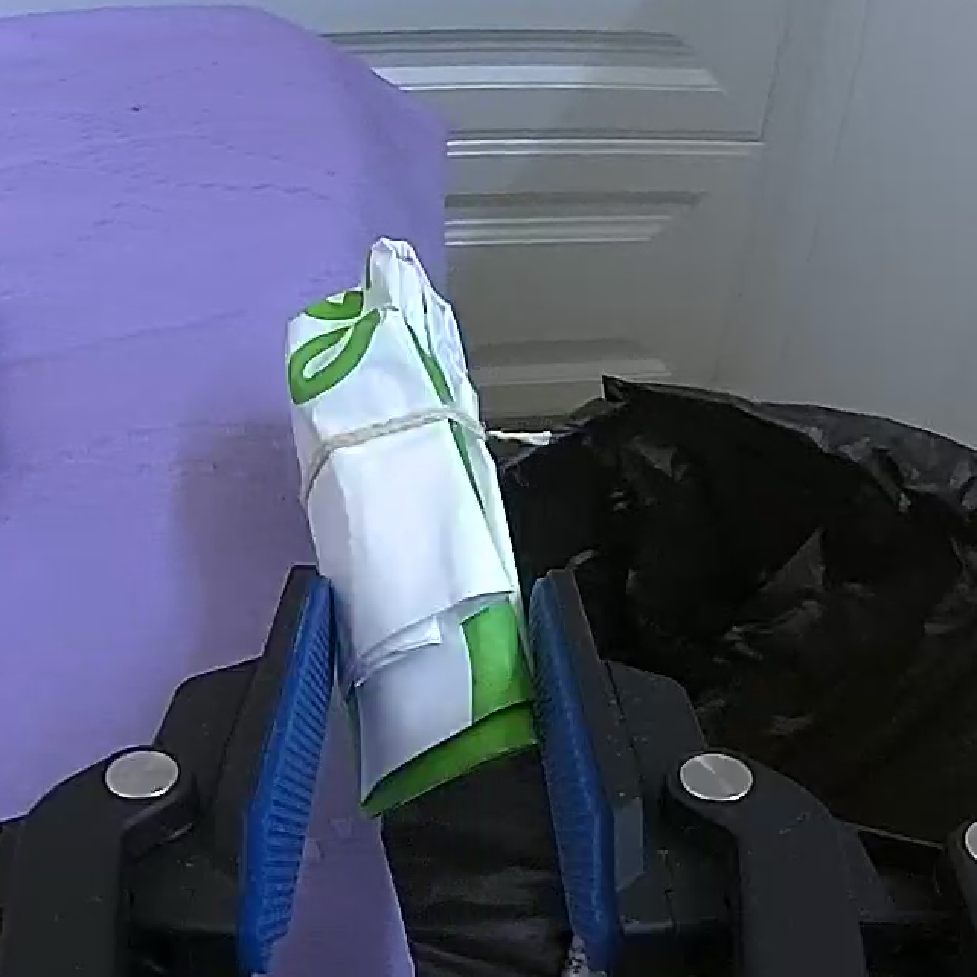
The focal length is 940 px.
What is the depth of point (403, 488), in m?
0.121
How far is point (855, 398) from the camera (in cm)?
71.8
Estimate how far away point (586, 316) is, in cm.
90.4
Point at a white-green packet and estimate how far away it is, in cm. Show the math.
Position in the image: (395, 483)
Opposite edges: (313, 540), (503, 503)
Span in pixels = sqrt((503 - 313)^2 + (540 - 503)^2) = 194 px
True span: about 2.5 cm
Depth = focal length * true span / span in pixels = 940 * 2.5 / 194 = 12.1 cm
